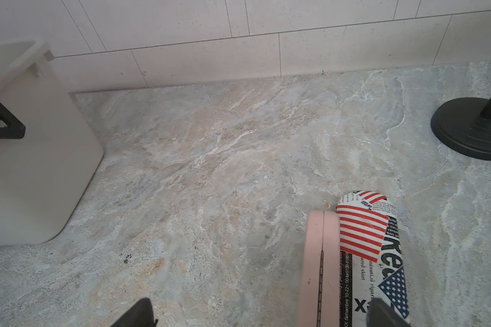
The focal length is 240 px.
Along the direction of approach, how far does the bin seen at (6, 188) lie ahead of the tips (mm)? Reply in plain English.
The approach-axis offset between the TCP and the bin seen at (6, 188) is 164 mm.
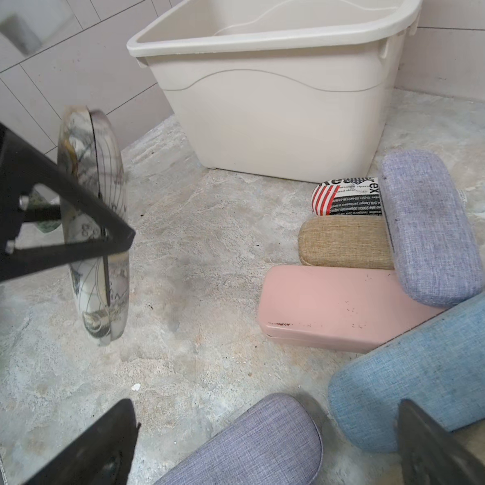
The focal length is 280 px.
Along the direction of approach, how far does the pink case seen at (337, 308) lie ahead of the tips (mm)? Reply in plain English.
The approach-axis offset between the TCP and the pink case seen at (337, 308) is 140 mm.
